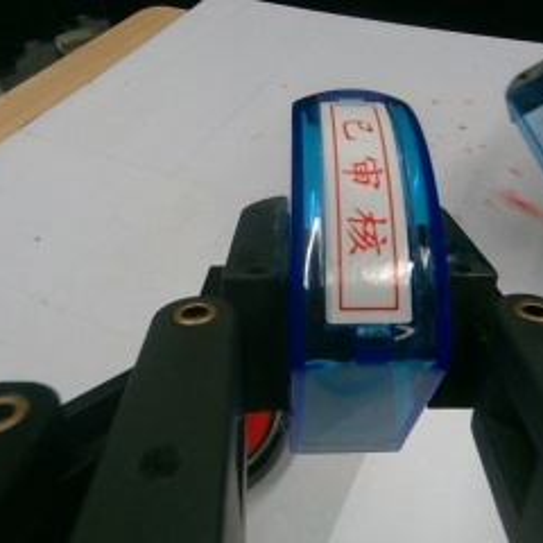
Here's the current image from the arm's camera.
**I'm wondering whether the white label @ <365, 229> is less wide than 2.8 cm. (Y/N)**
Y

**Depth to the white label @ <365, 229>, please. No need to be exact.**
8 cm

